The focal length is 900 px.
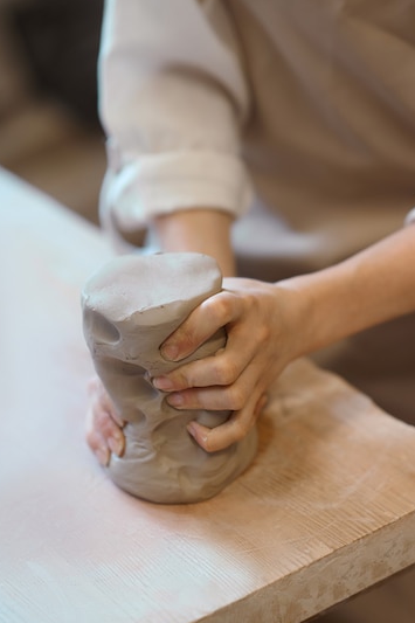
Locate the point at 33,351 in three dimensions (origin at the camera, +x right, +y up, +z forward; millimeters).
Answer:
(-184, -42, 948)

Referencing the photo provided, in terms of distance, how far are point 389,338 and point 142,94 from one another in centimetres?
40

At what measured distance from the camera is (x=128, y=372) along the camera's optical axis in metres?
0.72

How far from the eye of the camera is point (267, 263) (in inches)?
42.1

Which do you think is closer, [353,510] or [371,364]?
[353,510]

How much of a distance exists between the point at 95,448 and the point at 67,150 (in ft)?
5.77

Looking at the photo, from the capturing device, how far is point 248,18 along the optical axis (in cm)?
96

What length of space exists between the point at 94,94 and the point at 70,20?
20cm

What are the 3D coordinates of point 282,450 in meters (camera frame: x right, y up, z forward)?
(0.07, -0.13, 0.81)

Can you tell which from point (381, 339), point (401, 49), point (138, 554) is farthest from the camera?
point (381, 339)

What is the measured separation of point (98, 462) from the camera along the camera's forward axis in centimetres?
81

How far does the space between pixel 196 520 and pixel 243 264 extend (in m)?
0.43

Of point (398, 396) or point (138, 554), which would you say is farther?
point (398, 396)

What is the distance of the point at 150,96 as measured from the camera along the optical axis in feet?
3.22

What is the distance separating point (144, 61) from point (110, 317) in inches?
16.4

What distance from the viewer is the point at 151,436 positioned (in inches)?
29.6

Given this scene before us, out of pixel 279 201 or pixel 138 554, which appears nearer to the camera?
pixel 138 554

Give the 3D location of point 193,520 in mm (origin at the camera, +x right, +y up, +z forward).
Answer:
(-12, -174, 745)

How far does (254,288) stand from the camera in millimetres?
757

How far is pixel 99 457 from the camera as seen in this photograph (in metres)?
0.80

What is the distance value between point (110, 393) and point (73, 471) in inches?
4.2

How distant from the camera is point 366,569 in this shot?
2.34 feet

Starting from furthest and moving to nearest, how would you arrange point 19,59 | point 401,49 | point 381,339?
point 19,59 → point 381,339 → point 401,49
